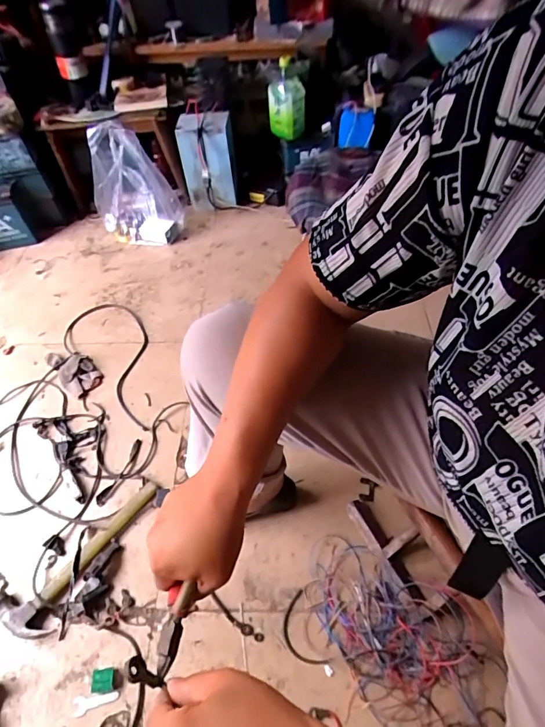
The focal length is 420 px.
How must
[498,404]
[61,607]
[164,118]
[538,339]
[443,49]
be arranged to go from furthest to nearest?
[164,118]
[443,49]
[61,607]
[498,404]
[538,339]

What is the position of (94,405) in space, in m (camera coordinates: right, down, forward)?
(-0.415, 0.098, 0.980)

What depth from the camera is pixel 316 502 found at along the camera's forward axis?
830 millimetres

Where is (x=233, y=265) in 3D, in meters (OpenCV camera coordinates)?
(-0.117, -0.299, 1.279)

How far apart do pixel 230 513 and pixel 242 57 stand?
1617 mm

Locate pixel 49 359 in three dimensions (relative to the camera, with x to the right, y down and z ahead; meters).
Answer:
(-0.566, -0.010, 1.066)

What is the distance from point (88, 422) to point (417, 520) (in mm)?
730

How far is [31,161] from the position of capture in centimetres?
126.2

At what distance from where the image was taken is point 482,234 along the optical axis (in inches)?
9.66

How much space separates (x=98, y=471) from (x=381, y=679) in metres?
0.637

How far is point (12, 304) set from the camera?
47.17 inches

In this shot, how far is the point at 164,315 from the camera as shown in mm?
1177

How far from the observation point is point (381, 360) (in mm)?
492

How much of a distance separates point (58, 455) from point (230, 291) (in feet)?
2.041

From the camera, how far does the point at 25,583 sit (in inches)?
30.04

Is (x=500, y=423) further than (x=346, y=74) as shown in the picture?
No

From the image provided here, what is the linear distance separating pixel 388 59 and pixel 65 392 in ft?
4.666

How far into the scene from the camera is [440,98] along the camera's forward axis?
0.241 m

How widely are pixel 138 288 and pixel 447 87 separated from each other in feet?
3.643

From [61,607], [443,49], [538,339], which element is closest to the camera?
[538,339]

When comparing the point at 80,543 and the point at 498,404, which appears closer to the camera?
the point at 498,404

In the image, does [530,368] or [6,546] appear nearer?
[530,368]

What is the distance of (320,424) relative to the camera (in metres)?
0.461
